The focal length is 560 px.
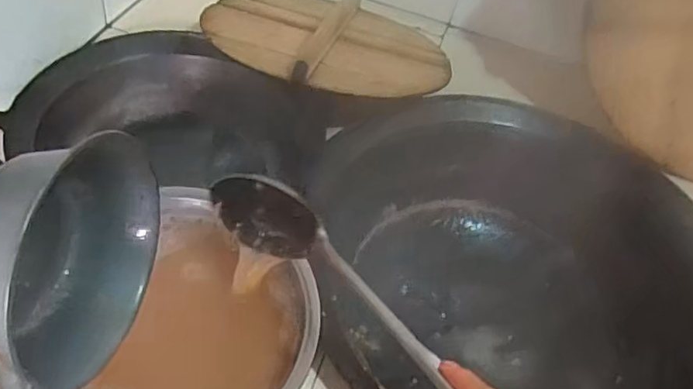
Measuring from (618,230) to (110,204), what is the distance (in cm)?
72.0

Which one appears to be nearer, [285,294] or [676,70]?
[285,294]

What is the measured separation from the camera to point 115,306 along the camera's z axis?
0.45m

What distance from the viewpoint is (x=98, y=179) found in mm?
424

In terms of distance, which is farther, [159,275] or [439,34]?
[439,34]

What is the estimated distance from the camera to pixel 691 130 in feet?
2.97

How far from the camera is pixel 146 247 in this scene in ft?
1.54

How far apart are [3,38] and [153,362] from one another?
491mm

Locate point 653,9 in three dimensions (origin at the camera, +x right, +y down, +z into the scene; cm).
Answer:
(45.1, -27.2, 84.7)

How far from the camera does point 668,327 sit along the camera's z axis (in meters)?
0.80

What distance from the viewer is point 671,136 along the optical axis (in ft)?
2.99

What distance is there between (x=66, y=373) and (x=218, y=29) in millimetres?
542

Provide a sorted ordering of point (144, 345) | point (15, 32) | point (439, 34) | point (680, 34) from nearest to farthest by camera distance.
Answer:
point (144, 345) → point (15, 32) → point (680, 34) → point (439, 34)

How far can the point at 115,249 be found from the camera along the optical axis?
1.518ft

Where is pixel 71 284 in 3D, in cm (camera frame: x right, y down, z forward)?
(-22.3, 7.3, 44.8)

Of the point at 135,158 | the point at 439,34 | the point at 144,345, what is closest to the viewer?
the point at 135,158

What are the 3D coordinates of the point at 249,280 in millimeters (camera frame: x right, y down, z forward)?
(-96, 85, 553)

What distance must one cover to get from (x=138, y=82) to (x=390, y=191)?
442 mm

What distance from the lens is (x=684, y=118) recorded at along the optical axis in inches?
35.54

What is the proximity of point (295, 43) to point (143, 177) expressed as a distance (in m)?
0.43

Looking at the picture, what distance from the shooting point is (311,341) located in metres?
0.52

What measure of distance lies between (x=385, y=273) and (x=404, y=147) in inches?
8.14
